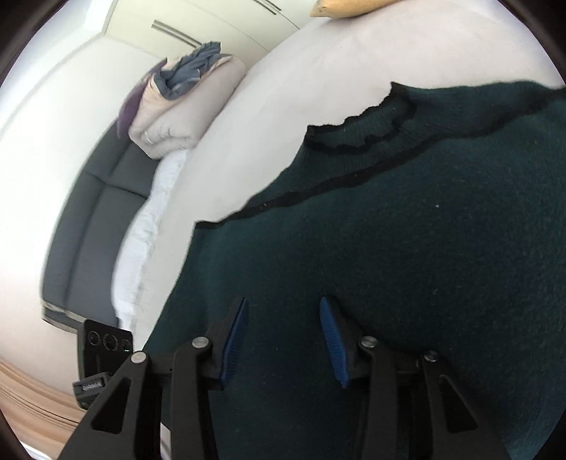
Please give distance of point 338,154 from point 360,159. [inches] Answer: 0.9 in
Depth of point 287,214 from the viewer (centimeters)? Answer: 16.2 cm
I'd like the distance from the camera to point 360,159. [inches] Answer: 5.4 in
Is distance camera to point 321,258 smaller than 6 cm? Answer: no
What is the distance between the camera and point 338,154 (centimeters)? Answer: 15.4 cm
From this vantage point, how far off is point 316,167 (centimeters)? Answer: 16.4 cm
